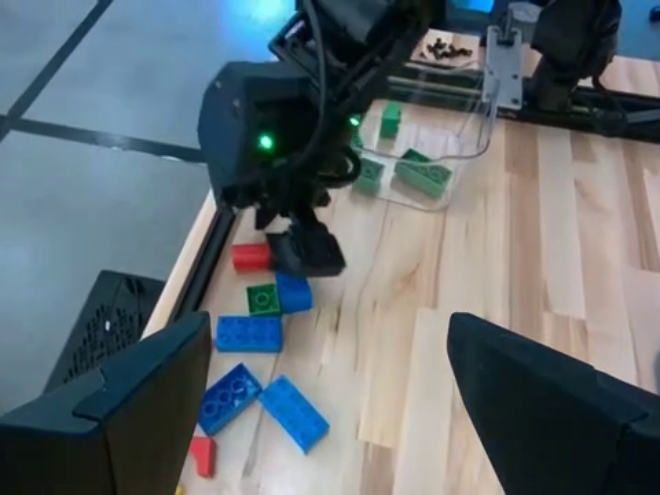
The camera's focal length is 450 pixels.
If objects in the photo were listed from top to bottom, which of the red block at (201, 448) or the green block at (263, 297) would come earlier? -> the green block
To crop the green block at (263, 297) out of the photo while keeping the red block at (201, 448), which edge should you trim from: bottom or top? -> top
